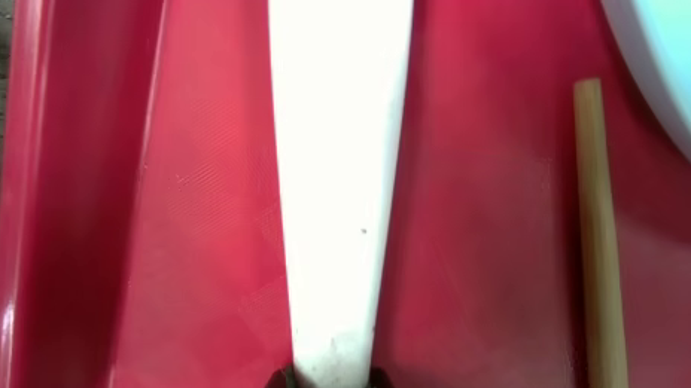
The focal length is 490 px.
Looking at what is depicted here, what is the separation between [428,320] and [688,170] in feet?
0.19

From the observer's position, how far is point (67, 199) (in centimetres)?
7.7

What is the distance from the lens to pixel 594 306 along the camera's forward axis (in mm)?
96

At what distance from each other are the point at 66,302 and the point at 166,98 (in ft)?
0.13

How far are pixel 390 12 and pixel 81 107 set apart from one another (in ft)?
0.17

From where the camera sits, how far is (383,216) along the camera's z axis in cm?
8.6

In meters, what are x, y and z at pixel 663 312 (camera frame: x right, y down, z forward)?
(0.067, 0.025, 0.101)

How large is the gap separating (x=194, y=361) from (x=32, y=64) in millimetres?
61

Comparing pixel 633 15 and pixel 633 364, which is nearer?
pixel 633 15

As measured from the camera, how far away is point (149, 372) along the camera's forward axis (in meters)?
0.10

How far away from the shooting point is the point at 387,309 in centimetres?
9.6

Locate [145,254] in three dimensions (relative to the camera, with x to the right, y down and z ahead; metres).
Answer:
(-0.038, 0.012, 0.090)

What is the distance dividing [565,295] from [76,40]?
0.10 metres

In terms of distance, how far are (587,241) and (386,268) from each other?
3.9 cm

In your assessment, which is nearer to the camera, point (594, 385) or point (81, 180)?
point (81, 180)

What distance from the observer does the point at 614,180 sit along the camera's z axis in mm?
94

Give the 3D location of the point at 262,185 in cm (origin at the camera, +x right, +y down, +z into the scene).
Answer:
(-1.5, -0.2, 8.9)

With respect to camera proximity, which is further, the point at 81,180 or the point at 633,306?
the point at 633,306

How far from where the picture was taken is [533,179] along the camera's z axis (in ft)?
0.30

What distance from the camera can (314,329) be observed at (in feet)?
0.29

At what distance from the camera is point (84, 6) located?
72 mm
